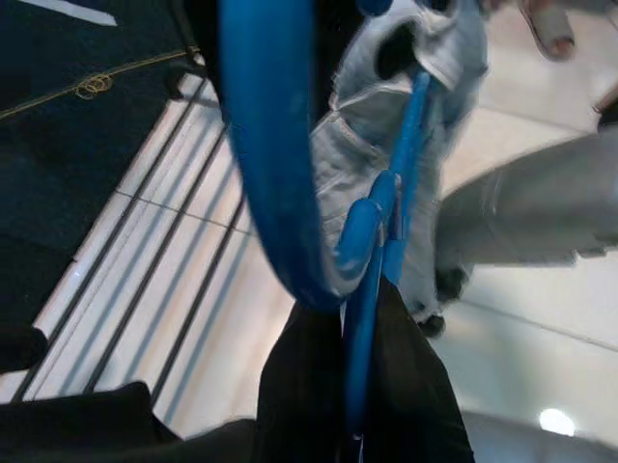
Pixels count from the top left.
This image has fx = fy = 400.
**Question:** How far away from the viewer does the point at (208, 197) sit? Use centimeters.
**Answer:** Maybe 93.4cm.

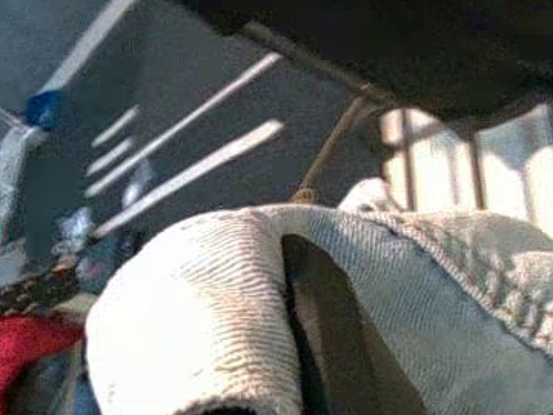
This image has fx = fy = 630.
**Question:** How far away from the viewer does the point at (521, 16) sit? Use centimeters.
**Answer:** Maybe 66.5cm.

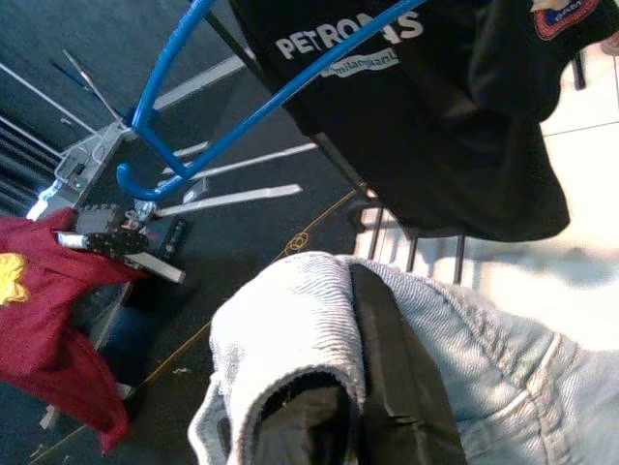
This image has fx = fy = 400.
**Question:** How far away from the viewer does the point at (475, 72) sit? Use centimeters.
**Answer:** Maybe 47.4cm.

